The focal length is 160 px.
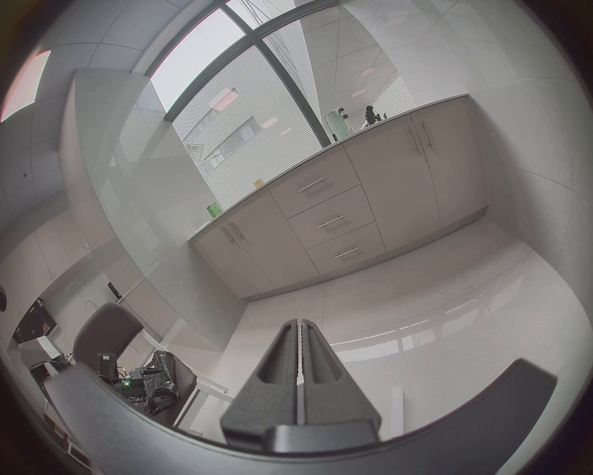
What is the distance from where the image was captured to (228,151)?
1.319 m

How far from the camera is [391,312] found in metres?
0.671

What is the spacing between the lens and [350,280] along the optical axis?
102.7 cm

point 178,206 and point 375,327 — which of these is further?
point 178,206

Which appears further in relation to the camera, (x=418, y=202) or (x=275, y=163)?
(x=275, y=163)

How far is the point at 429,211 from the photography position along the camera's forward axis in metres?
0.725

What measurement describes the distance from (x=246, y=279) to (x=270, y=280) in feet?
0.660

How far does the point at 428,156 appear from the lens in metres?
0.600

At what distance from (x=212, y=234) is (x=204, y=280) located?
0.378 meters

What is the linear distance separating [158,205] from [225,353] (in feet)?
3.968

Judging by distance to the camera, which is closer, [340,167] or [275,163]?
[340,167]

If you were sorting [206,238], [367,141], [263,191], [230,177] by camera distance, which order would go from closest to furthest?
[367,141]
[263,191]
[206,238]
[230,177]

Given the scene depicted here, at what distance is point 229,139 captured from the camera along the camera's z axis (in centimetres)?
126.6

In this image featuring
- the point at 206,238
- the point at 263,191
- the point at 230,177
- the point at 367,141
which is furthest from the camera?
the point at 230,177

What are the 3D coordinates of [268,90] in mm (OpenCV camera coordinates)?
(-227, -1215, 1027)

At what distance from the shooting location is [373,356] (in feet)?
1.775

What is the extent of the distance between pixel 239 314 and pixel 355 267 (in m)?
1.031

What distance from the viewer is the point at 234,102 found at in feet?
3.611

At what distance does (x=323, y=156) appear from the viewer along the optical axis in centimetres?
71.5

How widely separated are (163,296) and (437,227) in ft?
5.657

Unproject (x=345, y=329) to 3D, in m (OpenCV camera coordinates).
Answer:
(0.256, 0.472, 0.736)

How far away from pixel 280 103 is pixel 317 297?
5.023 ft

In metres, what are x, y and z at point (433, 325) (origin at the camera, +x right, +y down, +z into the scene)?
(0.578, 0.372, 0.491)
